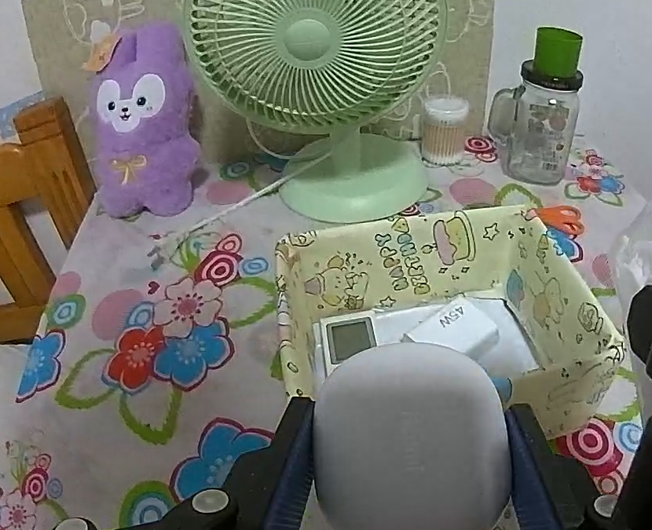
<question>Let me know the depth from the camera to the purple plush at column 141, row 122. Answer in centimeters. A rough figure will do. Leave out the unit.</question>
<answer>50</answer>
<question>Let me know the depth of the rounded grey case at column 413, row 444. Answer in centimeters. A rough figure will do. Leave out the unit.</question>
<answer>10</answer>
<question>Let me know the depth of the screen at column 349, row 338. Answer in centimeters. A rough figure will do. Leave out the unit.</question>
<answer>36</answer>
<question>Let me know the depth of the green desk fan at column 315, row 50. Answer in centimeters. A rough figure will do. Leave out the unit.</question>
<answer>35</answer>
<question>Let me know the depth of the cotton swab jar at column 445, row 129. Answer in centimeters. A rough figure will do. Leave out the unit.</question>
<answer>56</answer>
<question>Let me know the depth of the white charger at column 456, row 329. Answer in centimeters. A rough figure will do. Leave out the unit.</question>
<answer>34</answer>
